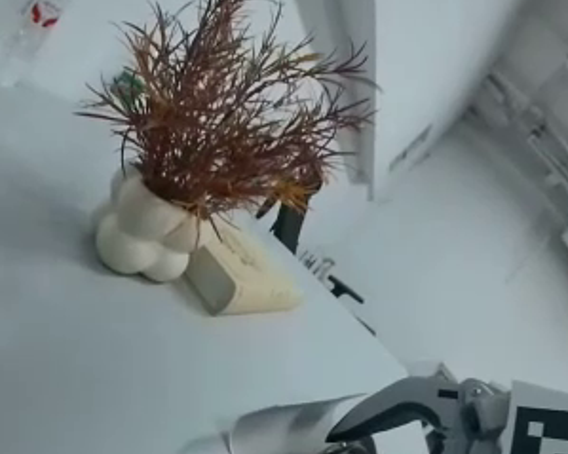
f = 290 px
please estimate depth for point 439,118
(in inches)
~100.5 in.

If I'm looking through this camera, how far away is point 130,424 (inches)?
~5.3 in.

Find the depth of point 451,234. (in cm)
~309.7 cm.

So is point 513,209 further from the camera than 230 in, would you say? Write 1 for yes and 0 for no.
0

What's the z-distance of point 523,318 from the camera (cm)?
~266.3 cm.

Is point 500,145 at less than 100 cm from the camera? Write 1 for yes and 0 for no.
0

